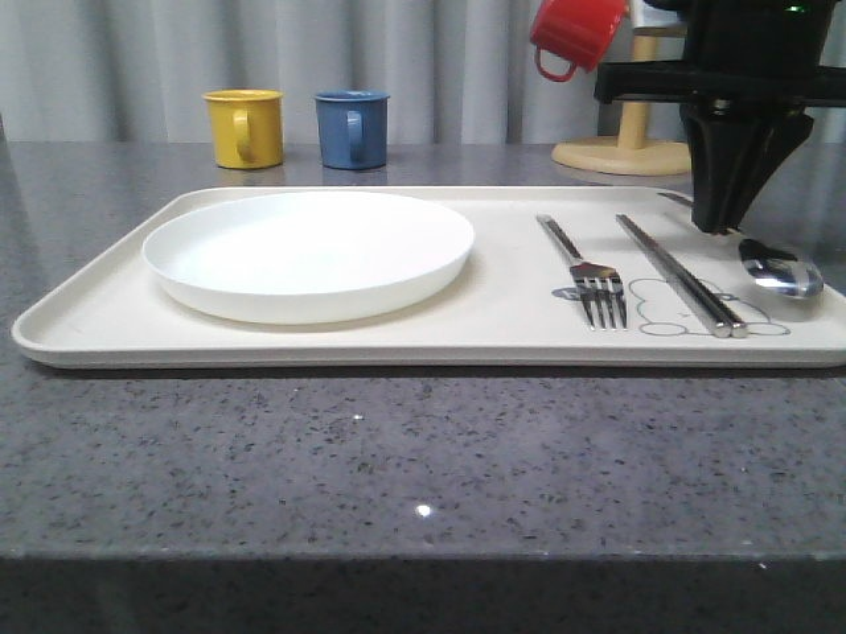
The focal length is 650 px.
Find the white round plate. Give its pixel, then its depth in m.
(225, 247), 0.413 m
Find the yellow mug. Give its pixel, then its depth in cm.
(246, 124), 60.6 cm
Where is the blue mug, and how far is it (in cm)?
(353, 124), 60.0 cm
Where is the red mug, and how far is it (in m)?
(580, 32), 0.605 m
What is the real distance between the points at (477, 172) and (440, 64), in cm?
14.6
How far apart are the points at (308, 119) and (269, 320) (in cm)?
52.3
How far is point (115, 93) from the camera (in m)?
0.801
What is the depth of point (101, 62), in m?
0.756
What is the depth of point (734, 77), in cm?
33.0
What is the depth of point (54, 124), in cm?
76.5
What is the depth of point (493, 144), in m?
0.769
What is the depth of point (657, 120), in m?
0.763
